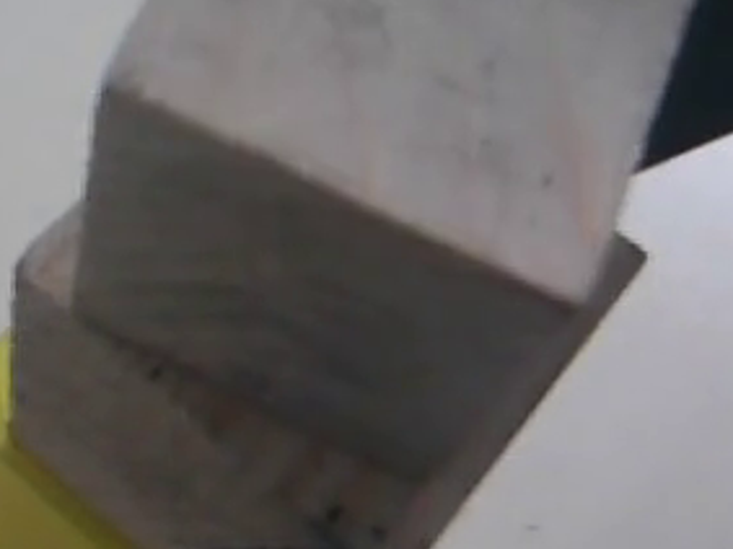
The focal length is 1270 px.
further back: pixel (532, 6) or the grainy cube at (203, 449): the grainy cube at (203, 449)
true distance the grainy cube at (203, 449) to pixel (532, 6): 6 centimetres
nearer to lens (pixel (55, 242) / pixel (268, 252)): pixel (268, 252)
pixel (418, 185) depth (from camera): 9 centimetres
